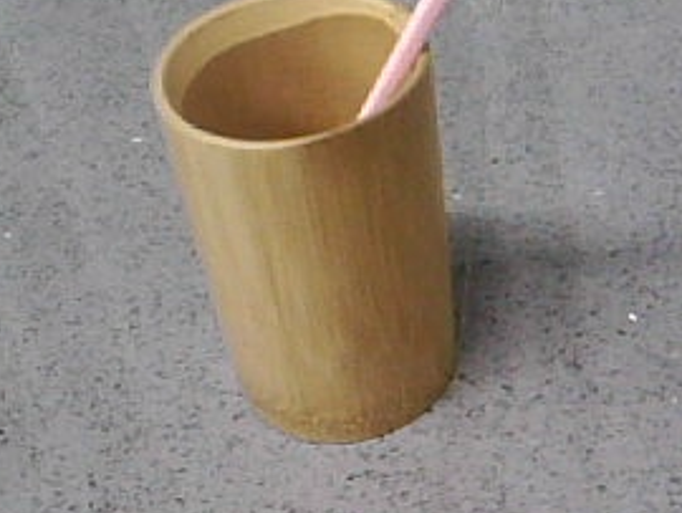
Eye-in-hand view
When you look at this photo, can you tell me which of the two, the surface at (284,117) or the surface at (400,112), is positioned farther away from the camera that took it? The surface at (284,117)
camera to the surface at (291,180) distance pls Roughly 0.344 meters
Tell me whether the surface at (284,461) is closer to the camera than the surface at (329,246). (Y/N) N
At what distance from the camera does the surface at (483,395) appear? Roughly 0.434 meters
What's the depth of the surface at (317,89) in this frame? Roughly 0.413 meters
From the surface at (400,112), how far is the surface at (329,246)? Roughly 0.044 meters
